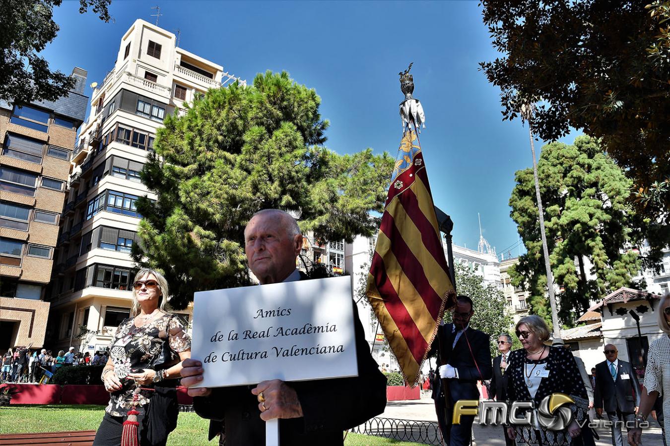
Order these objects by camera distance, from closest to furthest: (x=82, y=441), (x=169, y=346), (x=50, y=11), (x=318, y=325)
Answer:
1. (x=318, y=325)
2. (x=169, y=346)
3. (x=82, y=441)
4. (x=50, y=11)

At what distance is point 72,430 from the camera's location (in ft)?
22.8

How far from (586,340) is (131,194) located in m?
30.6

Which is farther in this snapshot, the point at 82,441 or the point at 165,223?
the point at 165,223

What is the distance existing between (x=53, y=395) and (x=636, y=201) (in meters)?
15.5

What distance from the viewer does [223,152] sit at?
1593 cm

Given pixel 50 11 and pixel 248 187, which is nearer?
pixel 50 11

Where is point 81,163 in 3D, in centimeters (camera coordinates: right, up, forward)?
(-2223, 520, 4028)

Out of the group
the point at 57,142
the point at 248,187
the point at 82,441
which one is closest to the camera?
the point at 82,441

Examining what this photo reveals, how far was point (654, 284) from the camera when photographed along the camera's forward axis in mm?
47625

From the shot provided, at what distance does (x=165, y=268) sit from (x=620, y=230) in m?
23.0

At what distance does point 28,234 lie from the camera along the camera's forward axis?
3306cm

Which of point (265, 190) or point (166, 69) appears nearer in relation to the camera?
point (265, 190)

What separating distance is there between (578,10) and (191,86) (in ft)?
120

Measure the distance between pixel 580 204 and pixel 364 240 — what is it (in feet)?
108

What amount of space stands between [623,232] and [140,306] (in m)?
26.8

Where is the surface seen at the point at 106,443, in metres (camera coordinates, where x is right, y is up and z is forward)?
(-1.61, -1.56, 3.24)

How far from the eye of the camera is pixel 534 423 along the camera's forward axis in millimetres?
4531

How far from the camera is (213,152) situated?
16.1 metres

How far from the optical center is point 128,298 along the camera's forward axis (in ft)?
105

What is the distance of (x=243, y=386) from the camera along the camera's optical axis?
1925 mm

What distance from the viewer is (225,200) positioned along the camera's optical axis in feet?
49.5

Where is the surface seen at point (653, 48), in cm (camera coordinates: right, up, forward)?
(382, 210, 550)
